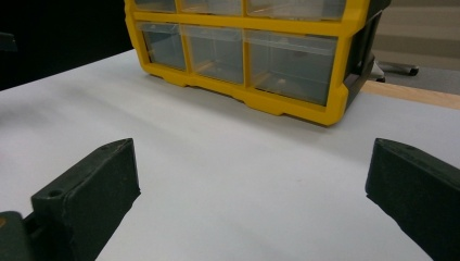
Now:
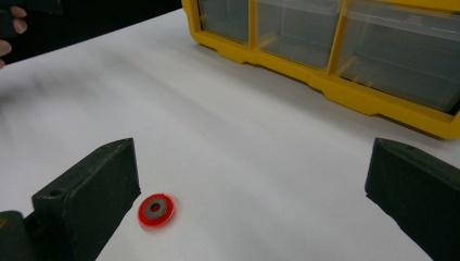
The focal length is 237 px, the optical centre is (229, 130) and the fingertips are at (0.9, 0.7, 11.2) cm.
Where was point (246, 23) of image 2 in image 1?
[184, 53]
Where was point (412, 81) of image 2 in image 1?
[300, 85]
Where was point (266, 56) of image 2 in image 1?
[200, 78]
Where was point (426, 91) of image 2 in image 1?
[309, 92]
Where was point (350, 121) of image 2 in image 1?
[264, 121]
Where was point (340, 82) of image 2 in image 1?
[255, 92]
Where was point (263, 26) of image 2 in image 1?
[197, 55]
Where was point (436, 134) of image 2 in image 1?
[321, 122]
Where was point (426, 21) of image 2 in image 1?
[291, 41]
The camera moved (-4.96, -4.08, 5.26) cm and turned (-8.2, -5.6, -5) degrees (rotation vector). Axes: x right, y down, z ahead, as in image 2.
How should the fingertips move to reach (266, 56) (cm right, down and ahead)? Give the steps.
In image 1: (200, 78)
Lens distortion: small
Corrected for the turn = (200, 78) rotated by (8.2, 5.6, 5) degrees = (229, 40)
Parallax in x = 229 − 266 = -37 px
Pixels from centre = 229 − 229 = 0 px
Depth = (focal length × move right − pixels from centre × move ahead) / parallax = (237 × (-4.96) − 0 × 5.26) / (-37) = (-1175.52 − 0) / (-37) = -1175.52 / (-37) = 31.8 cm
Right of the camera = (x − centre x) × depth / focal length = (266 − 229) × 31.8 / 237 = 5.0 cm
Down from the camera = (y − centre y) × depth / focal length = (56 − 130) × 31.8 / 237 = -9.9 cm
From the fingertips = (right, down, depth) − fingertips = (5.0, -9.9, 31.8) − (0.9, 0.7, 11.2) = (4.1, -10.6, 20.6) cm
Would closing now pinch that exact spot? no
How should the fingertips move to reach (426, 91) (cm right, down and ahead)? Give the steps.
In image 1: (309, 92)
Lens distortion: small
Corrected for the turn = (309, 92) rotated by (8.2, 5.6, 5) degrees = (344, 63)
Parallax in x = 344 − 426 = -82 px
Pixels from centre = 344 − 229 = 115 px
Depth = (focal length × move right − pixels from centre × move ahead) / parallax = (237 × (-4.96) − 115 × 5.26) / (-82) = (-1175.52 − 604.9) / (-82) = -1780.42 / (-82) = 21.7 cm
Right of the camera ≈ 18.3 cm
Down from the camera ≈ -3.6 cm
From the fingertips = (right, down, depth) − fingertips = (18.3, -3.6, 21.7) − (0.9, 0.7, 11.2) = (17.4, -4.3, 10.5) cm
Would closing now pinch that exact spot? no
